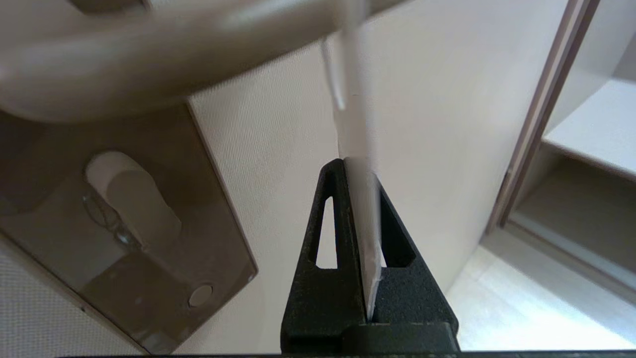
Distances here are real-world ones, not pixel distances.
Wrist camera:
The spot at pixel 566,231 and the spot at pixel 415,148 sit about 0.951 metres from each other.
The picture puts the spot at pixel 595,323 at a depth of 0.939 metres.
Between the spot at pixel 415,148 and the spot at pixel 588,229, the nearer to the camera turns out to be the spot at pixel 415,148.
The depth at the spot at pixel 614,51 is 1.017 metres.
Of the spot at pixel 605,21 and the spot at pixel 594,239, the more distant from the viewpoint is the spot at pixel 594,239.
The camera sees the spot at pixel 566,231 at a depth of 1.111 metres.
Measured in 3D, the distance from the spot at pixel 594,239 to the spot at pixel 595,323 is 0.290 metres.
